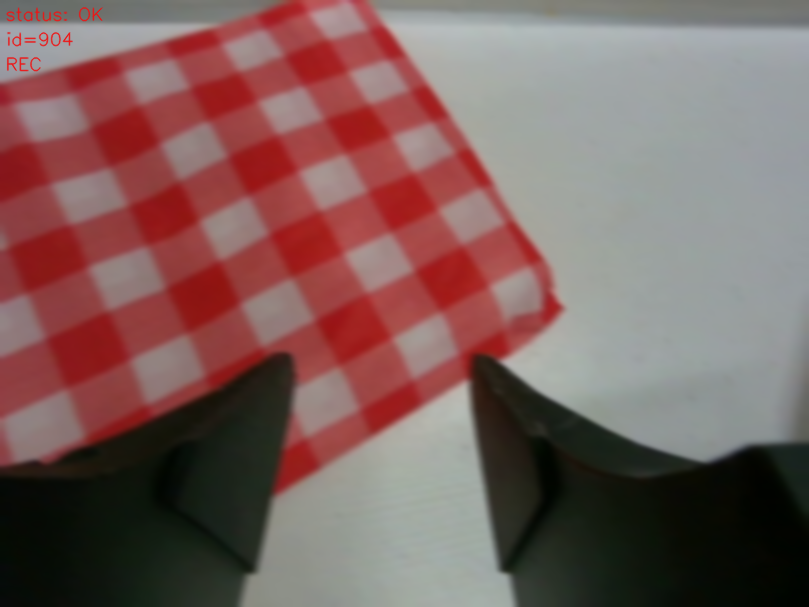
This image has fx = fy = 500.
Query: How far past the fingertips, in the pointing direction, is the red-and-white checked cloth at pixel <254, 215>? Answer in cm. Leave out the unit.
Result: 15.5
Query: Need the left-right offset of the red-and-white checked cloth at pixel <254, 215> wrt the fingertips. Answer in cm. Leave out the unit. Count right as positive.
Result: -8.8
